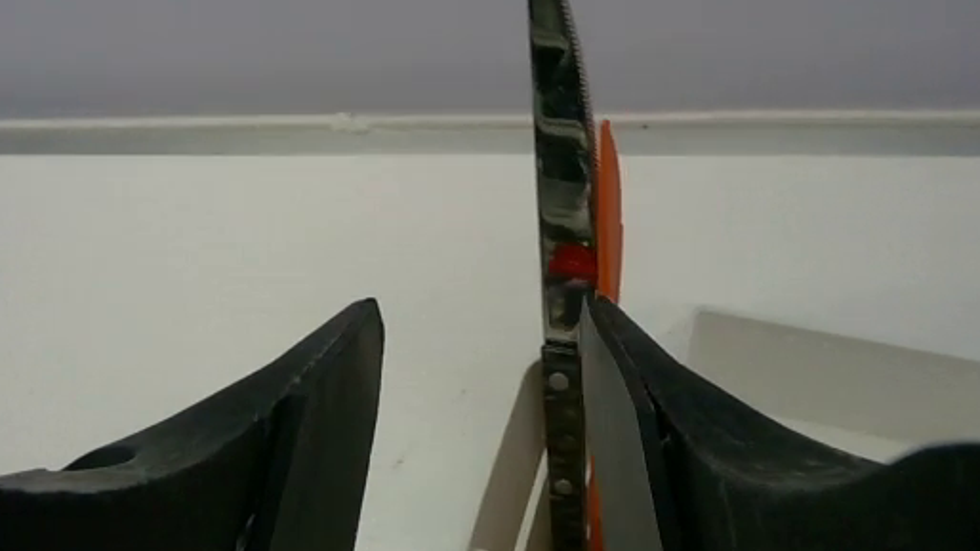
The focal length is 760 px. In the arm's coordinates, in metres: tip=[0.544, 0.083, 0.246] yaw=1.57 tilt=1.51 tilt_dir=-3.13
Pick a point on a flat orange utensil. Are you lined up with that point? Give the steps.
Flat orange utensil: pixel (607, 212)
Where the gripper would land if it went straight down: (546, 473)
Gap right in the image ≈ 0.027 m
Gap up in the image ≈ 0.047 m
Image right, in the arm's axes = (cos(yaw), sin(yaw)) = (cos(1.57), sin(1.57)) = (0.001, 1.000)
Image up, in the arm's axes = (-sin(yaw), cos(yaw)) = (-1.000, 0.001)
Move = gap right × image right + gap up × image up = 0.027 × (0.001, 1.000) + 0.047 × (-1.000, 0.001) = (-0.047, 0.027) m
Goal = tip + move = (0.544, 0.083) + (-0.047, 0.027) = (0.497, 0.110) m
Length of the move = √((-0.047)² + 0.027²) = 0.054 m
Lined up (within 0.02 m)? 0.054 ≥ 0.02, so no
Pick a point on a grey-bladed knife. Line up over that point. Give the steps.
Grey-bladed knife: pixel (553, 134)
Where the gripper would land if it went straight down: (546, 473)
Gap right in the image ≈ 0.016 m
Gap up in the image ≈ 0.051 m
Image right, in the arm's axes = (cos(yaw), sin(yaw)) = (cos(1.57), sin(1.57)) = (0.001, 1.000)
Image up, in the arm's axes = (-sin(yaw), cos(yaw)) = (-1.000, 0.001)
Move = gap right × image right + gap up × image up = 0.016 × (0.001, 1.000) + 0.051 × (-1.000, 0.001) = (-0.051, 0.016) m
Goal = tip + move = (0.544, 0.083) + (-0.051, 0.016) = (0.493, 0.099) m
Length of the move = √((-0.051)² + 0.016²) = 0.053 m
Lined up already (within 0.02 m)? 0.053 ≥ 0.02, so no
